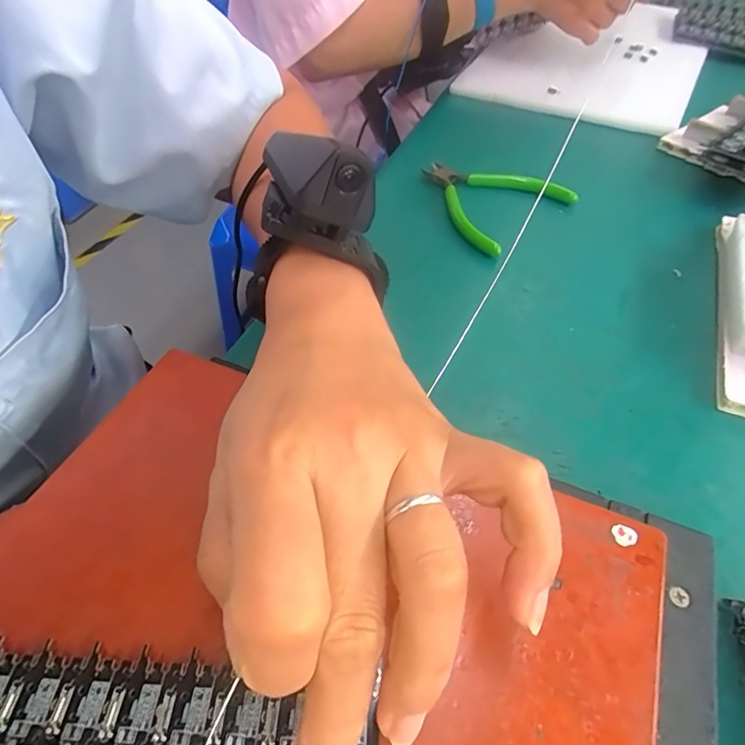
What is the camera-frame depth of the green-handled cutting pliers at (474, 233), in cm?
36.0
